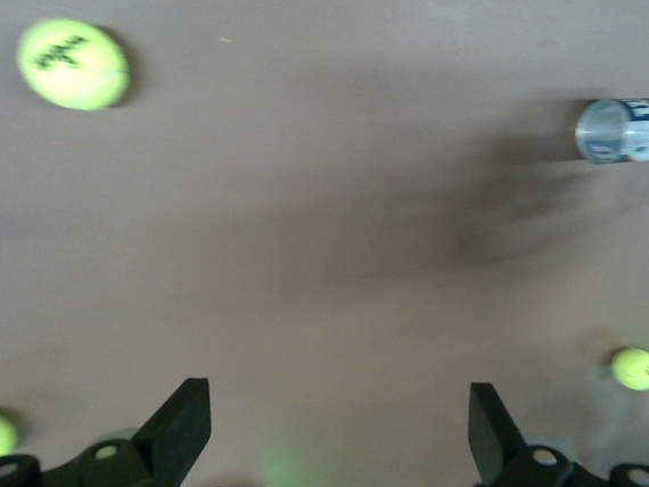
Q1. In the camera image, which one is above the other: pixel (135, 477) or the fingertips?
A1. The fingertips appear above pixel (135, 477) in the camera image.

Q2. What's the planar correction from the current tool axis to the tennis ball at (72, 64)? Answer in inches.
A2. The gripper should go 8.4 inches to the left and 7.1 inches up.

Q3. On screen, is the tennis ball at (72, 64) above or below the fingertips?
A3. In the photo, the tennis ball at (72, 64) is above the fingertips.

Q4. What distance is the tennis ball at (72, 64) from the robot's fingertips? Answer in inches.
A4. About 13.1 inches straight-line.

